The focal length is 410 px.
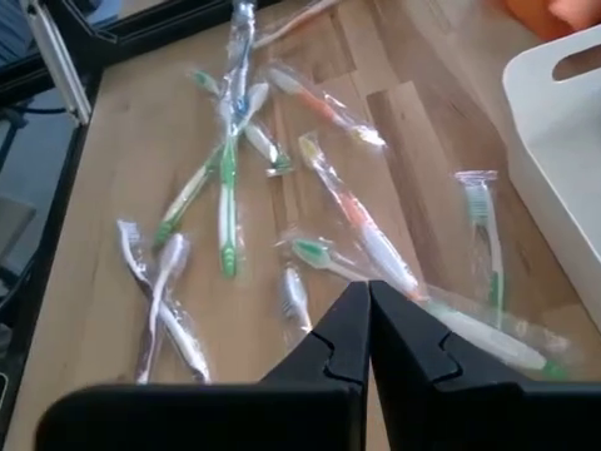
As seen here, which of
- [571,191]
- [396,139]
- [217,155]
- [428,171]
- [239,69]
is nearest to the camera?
[571,191]

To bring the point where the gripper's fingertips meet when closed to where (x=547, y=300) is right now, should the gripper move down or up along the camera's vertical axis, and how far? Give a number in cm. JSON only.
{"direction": "down", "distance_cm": 2.5}

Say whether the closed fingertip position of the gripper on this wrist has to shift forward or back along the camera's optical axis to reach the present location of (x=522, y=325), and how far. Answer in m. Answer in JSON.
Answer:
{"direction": "forward", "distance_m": 0.113}

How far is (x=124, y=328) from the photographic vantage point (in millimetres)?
320

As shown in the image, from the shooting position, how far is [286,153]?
362 millimetres

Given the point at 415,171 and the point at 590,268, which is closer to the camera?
the point at 590,268

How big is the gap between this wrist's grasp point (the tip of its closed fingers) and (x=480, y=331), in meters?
0.139

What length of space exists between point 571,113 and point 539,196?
0.254 ft

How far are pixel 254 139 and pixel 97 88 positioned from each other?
0.287m

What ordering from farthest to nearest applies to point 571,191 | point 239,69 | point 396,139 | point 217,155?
1. point 239,69
2. point 217,155
3. point 396,139
4. point 571,191

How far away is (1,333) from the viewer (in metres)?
0.348

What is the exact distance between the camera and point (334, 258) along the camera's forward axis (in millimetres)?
289

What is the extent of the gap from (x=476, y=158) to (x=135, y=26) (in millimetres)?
484

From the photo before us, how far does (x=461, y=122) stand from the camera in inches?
12.42

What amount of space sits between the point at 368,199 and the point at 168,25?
0.391 meters

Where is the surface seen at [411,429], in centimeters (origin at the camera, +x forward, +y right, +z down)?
(6.6, 1.9, 3.4)

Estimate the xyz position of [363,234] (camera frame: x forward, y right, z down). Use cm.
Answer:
(28.6, 4.5, 0.7)

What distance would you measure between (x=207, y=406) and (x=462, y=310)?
0.727 feet

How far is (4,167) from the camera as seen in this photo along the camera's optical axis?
2.031m

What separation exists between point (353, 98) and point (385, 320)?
0.324m

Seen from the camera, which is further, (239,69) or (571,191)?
(239,69)

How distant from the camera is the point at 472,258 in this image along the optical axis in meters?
0.253

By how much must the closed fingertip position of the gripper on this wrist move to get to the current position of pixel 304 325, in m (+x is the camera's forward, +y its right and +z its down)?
(0.158, -0.017, 0.046)

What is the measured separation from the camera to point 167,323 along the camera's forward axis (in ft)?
0.979

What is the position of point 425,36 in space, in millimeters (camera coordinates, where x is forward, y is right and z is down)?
(385, 122, -184)

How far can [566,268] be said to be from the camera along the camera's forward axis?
0.225 metres
